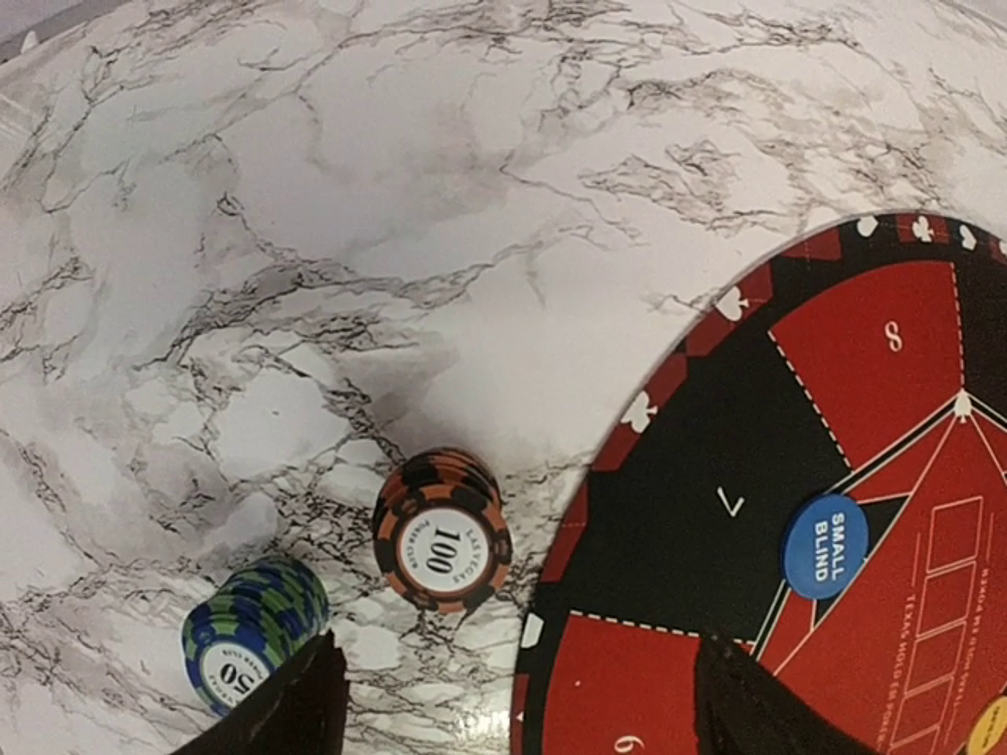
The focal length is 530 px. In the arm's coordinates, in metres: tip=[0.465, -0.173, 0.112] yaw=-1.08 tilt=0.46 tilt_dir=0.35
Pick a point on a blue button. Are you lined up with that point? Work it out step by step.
Blue button: at (826, 535)
Where the gripper would land: (505, 573)
Error right in the picture ≈ 0.142 m
Error up in the picture ≈ -0.011 m (measured in the arm's xy plane; from this camera angle, the point appears above the landing spot)
Picture right, in the arm's axes = (cos(yaw), sin(yaw)) = (cos(-1.08), sin(-1.08)) = (0.471, -0.882)
Picture up, in the arm's axes = (-sin(yaw), cos(yaw)) = (0.882, 0.471)
Move = error right * picture right + error up * picture up = 0.142 * (0.471, -0.882) + (-0.011) * (0.882, 0.471) = (0.057, -0.130) m
Target = tip + move = (0.465, -0.173) + (0.057, -0.130) = (0.522, -0.303) m
Length of the move = sqrt(0.057^2 + (-0.130)^2) = 0.142 m
Lined up (within 0.02 m)? 0.142 >= 0.02, so no
